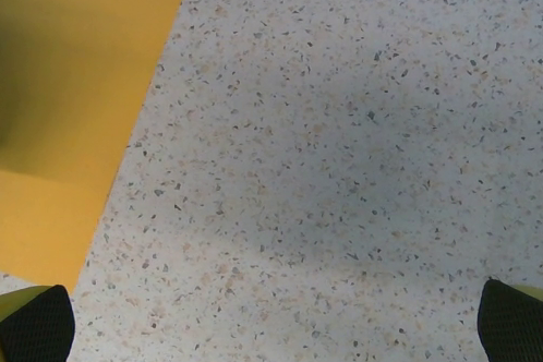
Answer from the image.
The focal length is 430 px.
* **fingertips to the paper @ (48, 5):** 9 in
